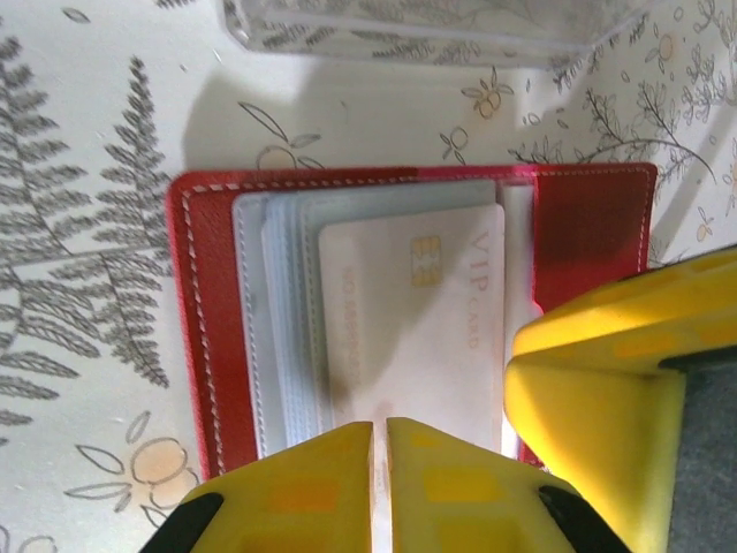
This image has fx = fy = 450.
**Tell me the sideways offset of the pale pink-white credit card at (403,311) relative to the end effector. (in cm) Answer in a sentence.**
Relative to the jaws, the side-to-side position of the pale pink-white credit card at (403,311) is 0.5 cm to the right.

**With depth held fixed, what translation aligns the gripper with the card holder at (214,323)? (in cm) Answer in a sentence.**
To center the card holder at (214,323) on the tool axis, the gripper moves 3.4 cm to the left and 2.3 cm up.

**What's the remaining forward stroke to the card holder at (214,323)? (in cm) Answer in a sentence.**
The card holder at (214,323) lies ahead of the gripper tips, along the gripper axis, by 1.0 cm.

